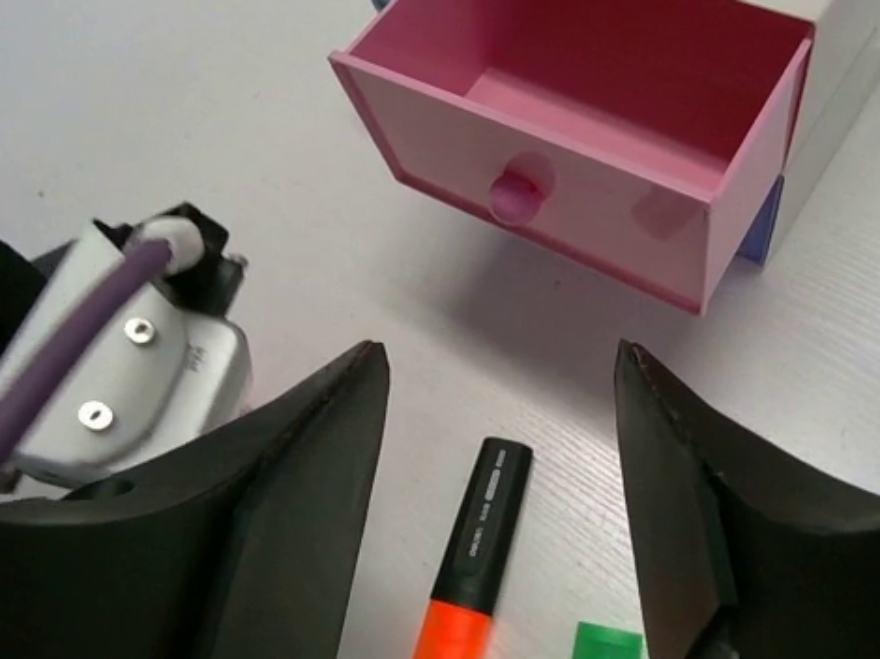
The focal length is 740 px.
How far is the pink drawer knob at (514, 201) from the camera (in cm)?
27.0
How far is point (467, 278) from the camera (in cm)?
39.3
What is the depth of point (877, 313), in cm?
34.4
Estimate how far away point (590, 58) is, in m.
0.336
